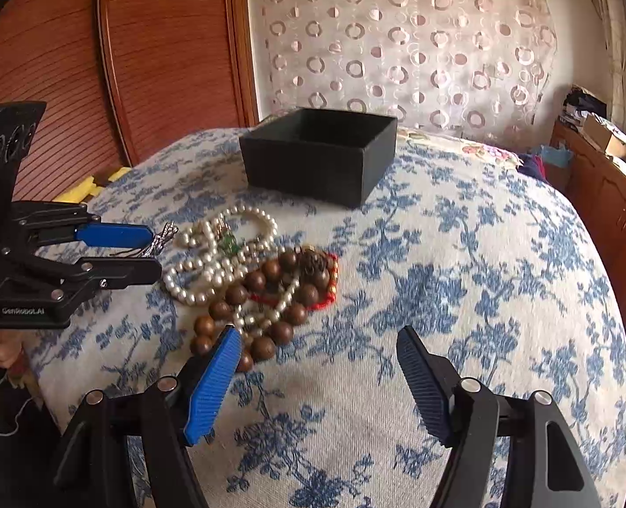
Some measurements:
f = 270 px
- What's the camera depth reading for the wooden beads seen at [272, 291]? Roughly is fine. Spell it out.
- sixteen centimetres
- distance camera the wooden panel seen at [166, 54]
Roughly is fine. Spell it out.
- seventy-three centimetres
- Kindly provide the distance between the wooden panel seen at [166, 54] and the wooden beads seen at [272, 291]. Roughly is fine. Spell it out.
- one hundred fourteen centimetres
- How much distance separates the camera from the patterned curtain seen at [407, 45]? Roughly is fine. Spell it out.
- one hundred forty-two centimetres
- What depth does the camera see the spot at pixel [261, 162] at? Roughly is fine. Spell it out.
- twenty-five centimetres
- What distance separates the spot at pixel [395, 426] from the camera? Roughly is fine. Spell it out.
- eleven centimetres
- Give me the direct distance from the spot at pixel [90, 237] to the patterned curtain seen at [407, 45]. Roughly is fine. Spell it out.
- two hundred thirteen centimetres
